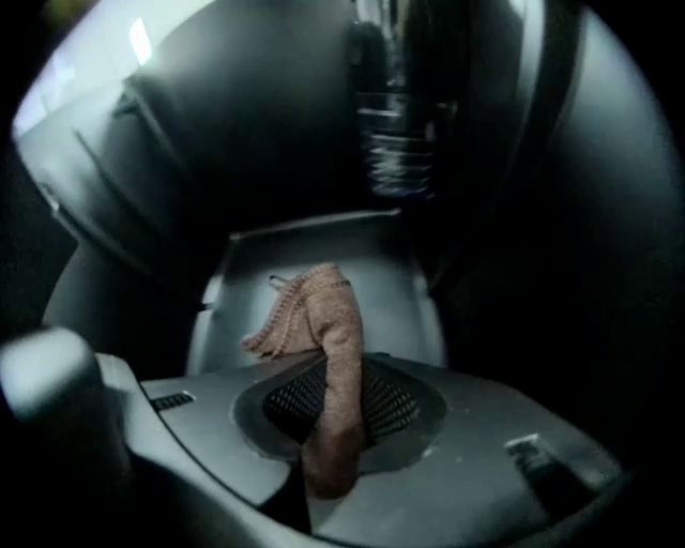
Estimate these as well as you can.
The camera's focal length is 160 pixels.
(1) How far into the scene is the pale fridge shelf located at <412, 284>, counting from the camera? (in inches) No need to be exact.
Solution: 6 in.
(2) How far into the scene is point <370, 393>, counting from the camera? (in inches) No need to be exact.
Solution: 3 in.
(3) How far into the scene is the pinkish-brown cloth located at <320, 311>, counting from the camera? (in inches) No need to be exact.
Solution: 4 in.
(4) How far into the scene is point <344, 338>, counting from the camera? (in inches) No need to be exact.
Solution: 4 in.
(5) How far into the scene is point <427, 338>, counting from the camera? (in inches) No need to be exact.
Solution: 5 in.
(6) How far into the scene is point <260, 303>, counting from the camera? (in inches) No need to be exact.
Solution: 7 in.
